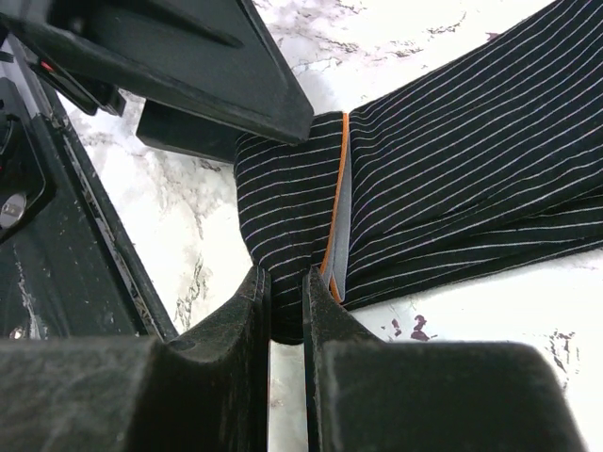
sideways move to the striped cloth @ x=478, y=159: 3 inches right
